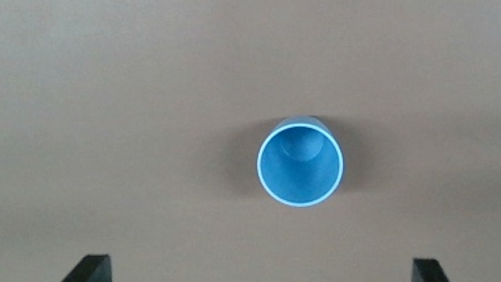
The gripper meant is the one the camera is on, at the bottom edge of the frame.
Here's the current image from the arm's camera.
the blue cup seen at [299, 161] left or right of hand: right
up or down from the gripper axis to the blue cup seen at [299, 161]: down
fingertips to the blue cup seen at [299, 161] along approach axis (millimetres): 397
